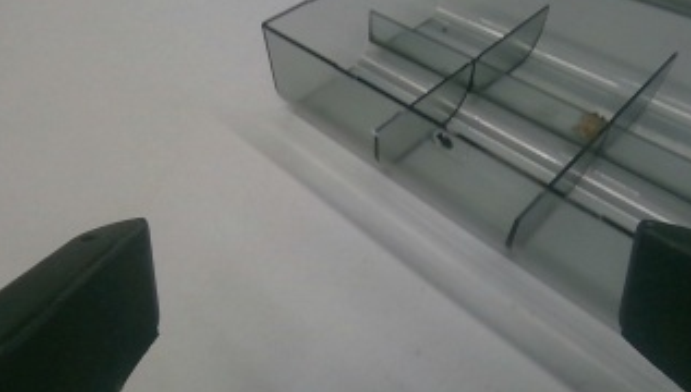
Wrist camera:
> Estimate the distance from the camera to point (371,109). Reply in plain English.
Estimated at 168 millimeters.
> In this image, which is closer: point (578,251) or the compartment box at (482,114)? Reply in plain English.
Point (578,251) sits closer.
> If I'm looking through this camera, how far away is point (598,205)? Reply in plain English.
About 176 millimeters.
